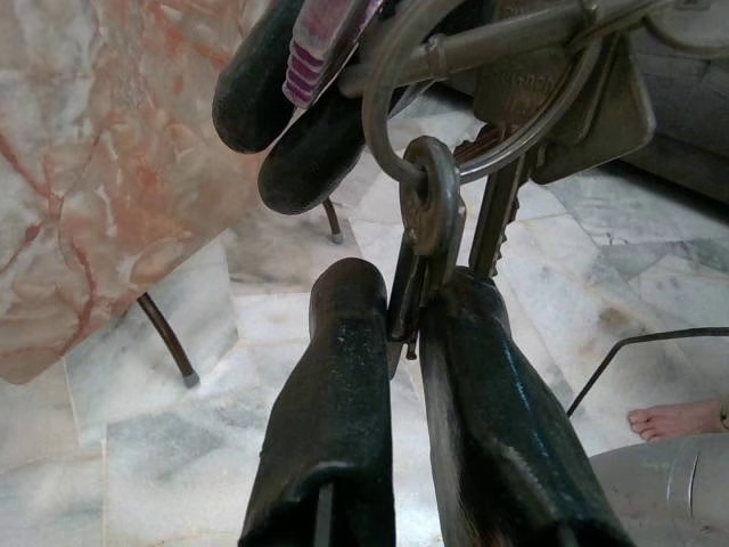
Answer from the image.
[request] How far from the camera would you say the surface at (231, 482) is (centimeters)?
[reply] around 75.2 cm
[request] From the camera, how far is the surface at (539, 325) (centimeters)?
[reply] around 103.1 cm
[request] How far are the surface at (231, 482) and the surface at (594, 296) from each other (centimeters)?
[reply] around 89.4 cm
[request] depth of the surface at (485, 380)
Report lengths in centimeters.
[reply] around 6.2 cm
